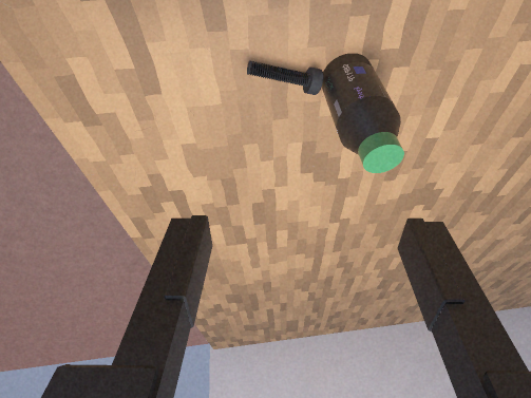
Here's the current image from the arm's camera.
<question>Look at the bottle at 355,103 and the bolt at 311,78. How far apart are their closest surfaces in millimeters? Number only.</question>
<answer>5</answer>
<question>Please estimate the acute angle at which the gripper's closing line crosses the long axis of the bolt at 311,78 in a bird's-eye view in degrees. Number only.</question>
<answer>17</answer>
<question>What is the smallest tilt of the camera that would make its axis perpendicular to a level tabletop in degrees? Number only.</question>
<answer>53</answer>
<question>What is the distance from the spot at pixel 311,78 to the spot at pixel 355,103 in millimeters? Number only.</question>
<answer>53</answer>
